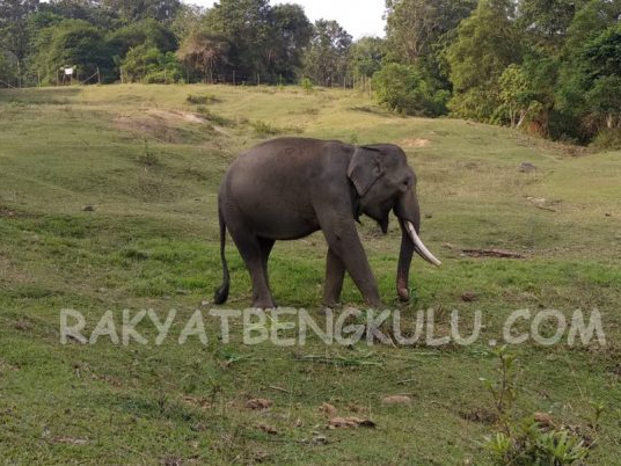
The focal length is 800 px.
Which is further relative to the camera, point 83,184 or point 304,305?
point 83,184

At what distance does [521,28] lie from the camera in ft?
126

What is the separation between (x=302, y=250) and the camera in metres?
13.0

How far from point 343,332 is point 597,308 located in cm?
336

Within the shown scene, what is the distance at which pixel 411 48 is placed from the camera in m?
49.7

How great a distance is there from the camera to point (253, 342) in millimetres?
7360

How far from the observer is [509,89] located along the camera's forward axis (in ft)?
119

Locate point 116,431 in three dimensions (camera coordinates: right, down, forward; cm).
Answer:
(-112, 114, 461)

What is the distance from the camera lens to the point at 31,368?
584cm

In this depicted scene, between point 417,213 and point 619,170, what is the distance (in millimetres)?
16693

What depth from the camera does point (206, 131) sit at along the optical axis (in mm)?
27415

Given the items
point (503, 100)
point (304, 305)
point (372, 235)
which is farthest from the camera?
point (503, 100)

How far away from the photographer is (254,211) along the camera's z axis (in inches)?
374

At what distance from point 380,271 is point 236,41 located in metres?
49.3

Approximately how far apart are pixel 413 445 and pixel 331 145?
4.83 m

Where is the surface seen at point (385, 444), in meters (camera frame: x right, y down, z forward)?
(0.48, 1.35, 5.06)

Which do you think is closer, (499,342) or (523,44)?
(499,342)

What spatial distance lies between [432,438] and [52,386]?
102 inches

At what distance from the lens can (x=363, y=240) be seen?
46.7ft

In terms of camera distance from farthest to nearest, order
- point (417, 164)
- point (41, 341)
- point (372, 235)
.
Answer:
point (417, 164)
point (372, 235)
point (41, 341)

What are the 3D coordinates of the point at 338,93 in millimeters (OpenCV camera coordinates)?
(1750, -8600, 48971)

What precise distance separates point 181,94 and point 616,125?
22.0 metres

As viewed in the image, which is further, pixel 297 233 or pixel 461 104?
pixel 461 104
